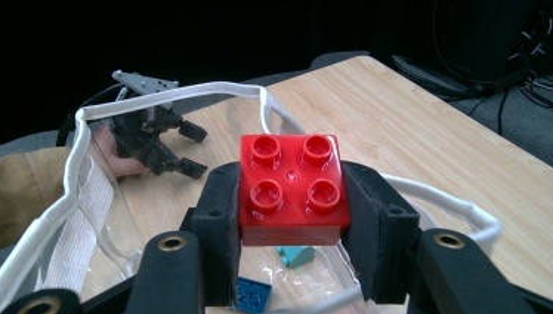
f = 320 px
From the camera's point of view, which is nearer: the red four-stud brick seen at <290, 188> or the point at <241, 57>? Use a full sentence.
Comparing how far the red four-stud brick seen at <290, 188> and the point at <241, 57> are from the camera, the nearer is the red four-stud brick seen at <290, 188>.

Which object lies further away from the lens, the point at <466, 77> or the point at <51, 216>? Use a full sentence.
When the point at <466, 77> and the point at <51, 216> are compared by camera distance, the farther is the point at <466, 77>.

please estimate depth for the point at <153, 187>
(Unit: m) Use a full sentence.
The distance from the camera to the point at <153, 187> is 0.44 m.

Not the pixel distance, the real one: how far is the point at <241, 57> from the red four-stud brick seen at <290, 188> (m)? Use a full sentence.
The point at <241, 57> and the red four-stud brick seen at <290, 188> are 1.45 m apart.

What is the direct line distance between the point at <51, 216> and the point at <503, 46> (m)? Use a full sentence.
The direct distance between the point at <51, 216> and the point at <503, 46> works out to 1.73 m.

the depth at the point at <503, 46> (m)? Use a full sentence.
The image puts the point at <503, 46> at a depth of 1.41 m.

Distance between the point at <466, 77> and the point at <453, 3> please
(Unit: m) Use a full sentence.
The vector from the point at <466, 77> to the point at <453, 3> has a length of 0.35 m.

